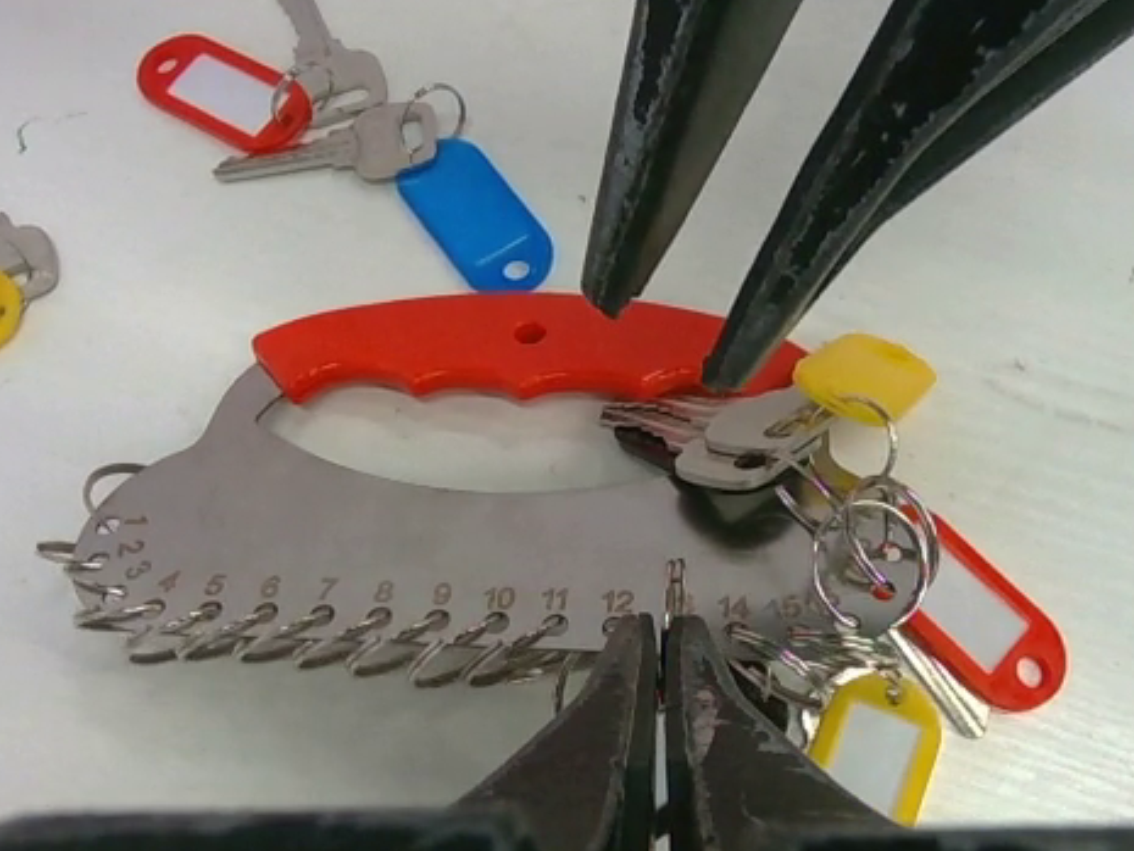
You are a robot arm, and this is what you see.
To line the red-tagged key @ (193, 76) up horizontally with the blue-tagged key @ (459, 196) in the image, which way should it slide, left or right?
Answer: Right
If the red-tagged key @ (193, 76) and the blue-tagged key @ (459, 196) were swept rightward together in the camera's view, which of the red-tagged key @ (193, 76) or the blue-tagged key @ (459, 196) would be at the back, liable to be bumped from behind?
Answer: The red-tagged key
